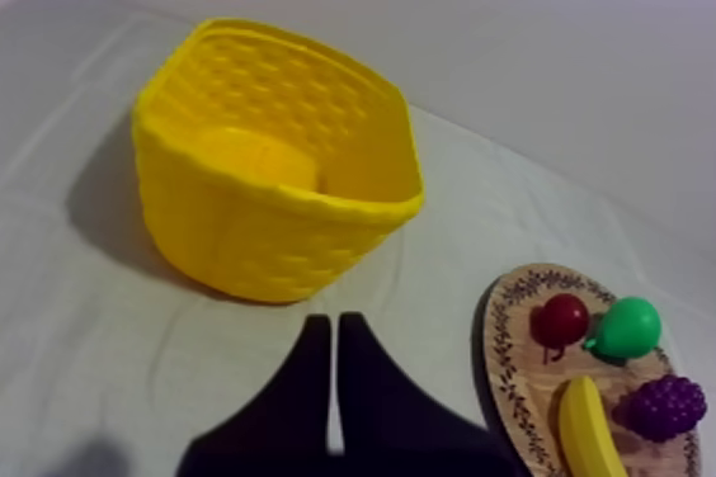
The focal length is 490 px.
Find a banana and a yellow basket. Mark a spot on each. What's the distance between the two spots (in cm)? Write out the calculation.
Banana: pixel (583, 454), depth ≈ 32.3 cm
Yellow basket: pixel (285, 156), depth ≈ 47.9 cm
Offset in the image plane ≈ 35.1 cm
Depth offset = 47.9 - 32.3 = 15.6 cm
Total distance = sqrt(offset in the image plane^2 + depth offset^2) = sqrt(35.1^2 + 15.6^2) = 38.4 cm
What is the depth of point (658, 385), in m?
0.402
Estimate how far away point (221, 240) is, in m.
0.303
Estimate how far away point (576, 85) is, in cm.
66.4
